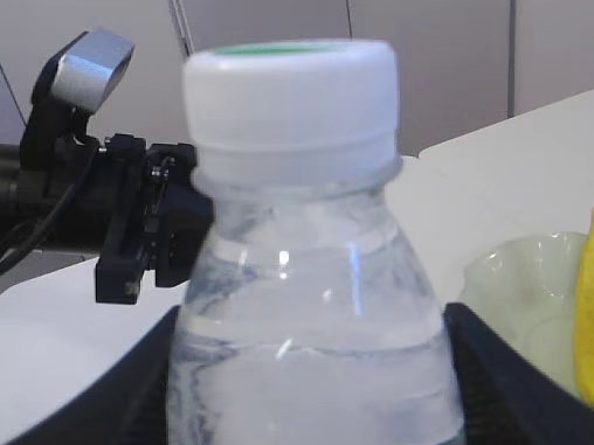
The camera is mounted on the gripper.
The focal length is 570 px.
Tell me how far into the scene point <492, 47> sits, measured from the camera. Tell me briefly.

The camera is 1.56 m from point <492, 47>.

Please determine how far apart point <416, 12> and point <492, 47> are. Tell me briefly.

Best guess: 0.27 m.

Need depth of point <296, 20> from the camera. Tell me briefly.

I'd say 1.34 m.

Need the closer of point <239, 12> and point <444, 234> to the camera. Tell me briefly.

Closer: point <444, 234>

